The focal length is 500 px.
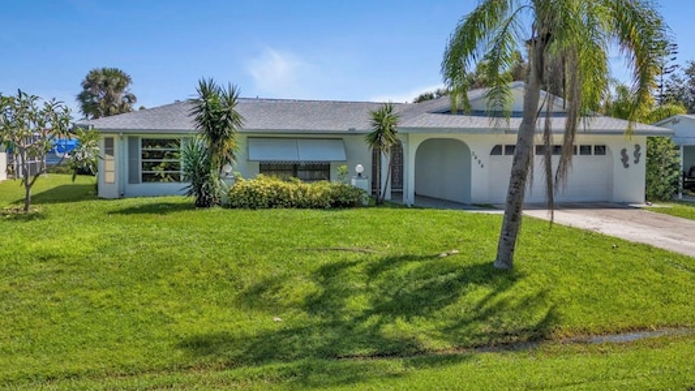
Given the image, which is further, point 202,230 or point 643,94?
point 202,230

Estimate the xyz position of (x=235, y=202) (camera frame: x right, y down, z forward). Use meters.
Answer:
(-3.58, 0.22, 15.95)

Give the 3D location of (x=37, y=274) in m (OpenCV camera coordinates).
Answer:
(-5.67, 1.44, 9.23)

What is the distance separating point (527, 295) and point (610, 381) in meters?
3.73

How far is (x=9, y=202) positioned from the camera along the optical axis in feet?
60.3

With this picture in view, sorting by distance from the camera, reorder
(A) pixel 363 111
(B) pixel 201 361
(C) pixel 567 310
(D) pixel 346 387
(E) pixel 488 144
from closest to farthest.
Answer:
(D) pixel 346 387 < (B) pixel 201 361 < (C) pixel 567 310 < (E) pixel 488 144 < (A) pixel 363 111

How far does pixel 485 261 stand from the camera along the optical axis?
35.9 ft

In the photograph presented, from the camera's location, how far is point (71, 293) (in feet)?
28.1

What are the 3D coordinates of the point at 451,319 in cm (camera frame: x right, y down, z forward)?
(175, 208, 838)

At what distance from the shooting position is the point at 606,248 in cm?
1224

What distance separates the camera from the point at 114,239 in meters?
11.3

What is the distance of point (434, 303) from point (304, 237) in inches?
164

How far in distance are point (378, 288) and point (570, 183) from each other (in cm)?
1552

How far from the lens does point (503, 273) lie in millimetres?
10237

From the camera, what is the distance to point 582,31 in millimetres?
8538

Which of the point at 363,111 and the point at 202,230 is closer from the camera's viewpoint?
the point at 202,230

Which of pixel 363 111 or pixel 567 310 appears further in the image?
pixel 363 111

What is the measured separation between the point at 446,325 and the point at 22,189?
24.4m

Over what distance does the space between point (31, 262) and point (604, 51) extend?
1154 centimetres

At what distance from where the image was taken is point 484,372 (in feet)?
20.1

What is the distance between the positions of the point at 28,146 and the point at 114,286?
8.53 metres

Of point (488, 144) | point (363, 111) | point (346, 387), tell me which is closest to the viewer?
point (346, 387)

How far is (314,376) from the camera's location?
6.10 m
